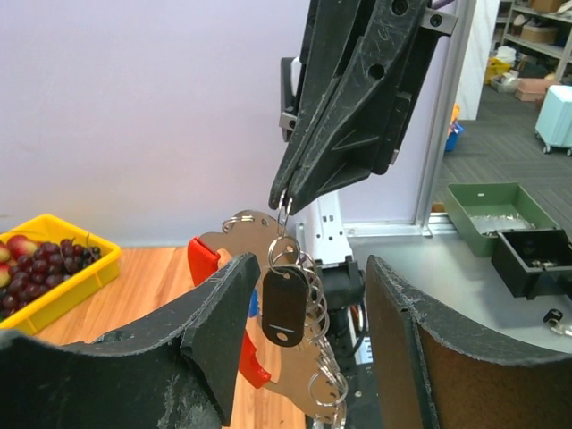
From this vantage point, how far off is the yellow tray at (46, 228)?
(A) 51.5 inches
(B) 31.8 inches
B
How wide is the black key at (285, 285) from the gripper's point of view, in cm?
2.1 centimetres
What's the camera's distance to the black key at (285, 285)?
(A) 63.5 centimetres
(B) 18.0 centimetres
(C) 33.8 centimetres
B
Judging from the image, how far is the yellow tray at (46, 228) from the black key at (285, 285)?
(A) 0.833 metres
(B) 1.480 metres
A
